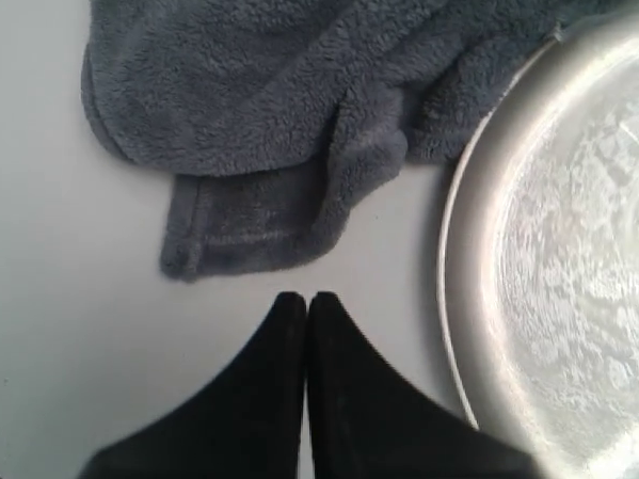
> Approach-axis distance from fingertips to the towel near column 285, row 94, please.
That'd be 10.6 centimetres.
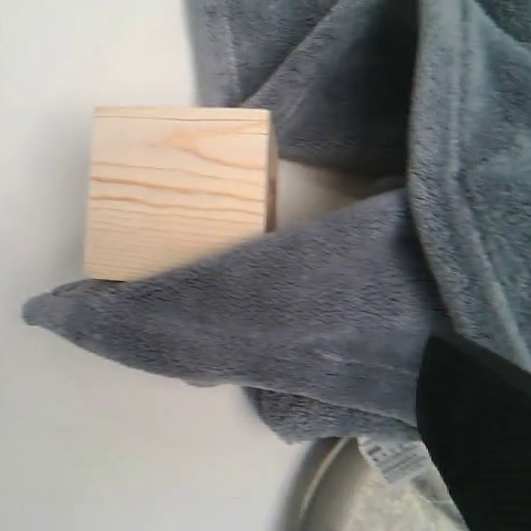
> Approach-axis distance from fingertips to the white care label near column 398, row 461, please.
That'd be 12.1 centimetres.
